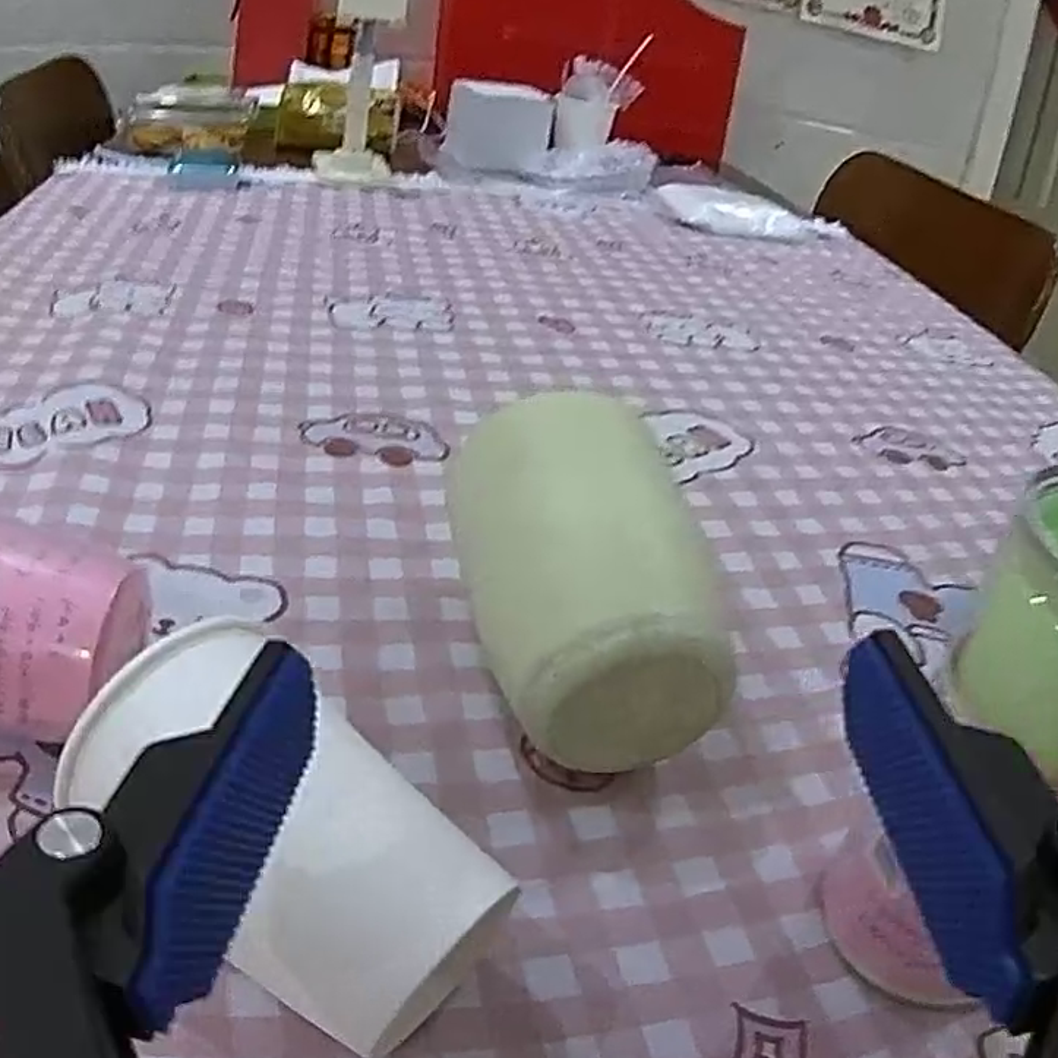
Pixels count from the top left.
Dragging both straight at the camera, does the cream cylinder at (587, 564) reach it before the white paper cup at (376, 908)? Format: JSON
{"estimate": "no"}
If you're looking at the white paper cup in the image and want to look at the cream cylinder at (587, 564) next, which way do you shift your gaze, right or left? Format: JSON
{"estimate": "right"}
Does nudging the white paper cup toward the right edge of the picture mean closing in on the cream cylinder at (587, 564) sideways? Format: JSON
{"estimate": "yes"}
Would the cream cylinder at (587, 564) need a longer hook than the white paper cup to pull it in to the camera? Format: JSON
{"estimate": "yes"}
